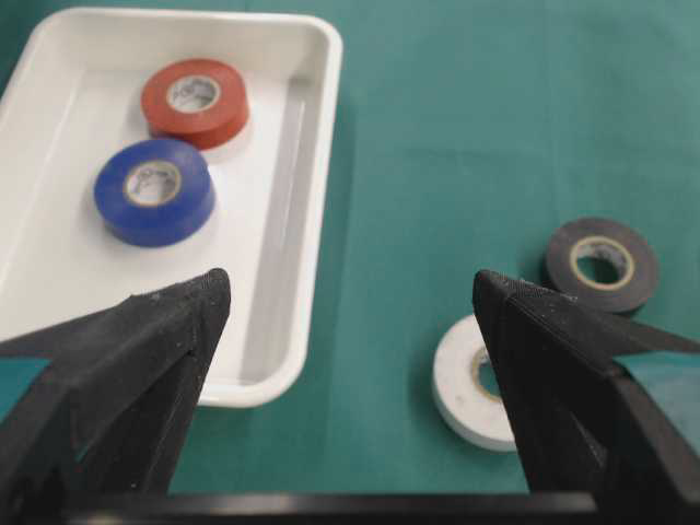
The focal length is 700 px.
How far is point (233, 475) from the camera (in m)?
0.378
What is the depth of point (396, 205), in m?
0.470
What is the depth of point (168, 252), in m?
0.452
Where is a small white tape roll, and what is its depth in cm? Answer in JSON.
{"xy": [473, 410], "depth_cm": 37.6}
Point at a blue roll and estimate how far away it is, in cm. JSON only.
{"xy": [154, 188], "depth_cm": 46.8}
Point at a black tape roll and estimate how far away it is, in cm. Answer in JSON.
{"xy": [594, 237], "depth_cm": 43.2}
